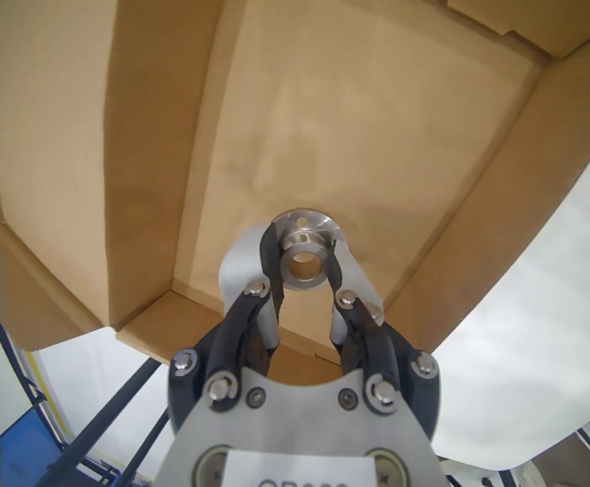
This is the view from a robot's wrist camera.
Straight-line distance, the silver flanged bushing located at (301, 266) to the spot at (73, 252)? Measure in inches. Approximately 6.5 in.
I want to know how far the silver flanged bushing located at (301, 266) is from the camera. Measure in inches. Approximately 5.5 in.
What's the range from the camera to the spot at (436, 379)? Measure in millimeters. Approximately 67 mm.
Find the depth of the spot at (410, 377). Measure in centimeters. Approximately 6.8 cm.
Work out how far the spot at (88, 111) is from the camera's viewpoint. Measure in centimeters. Approximately 10.4 cm.
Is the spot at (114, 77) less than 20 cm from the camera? Yep.
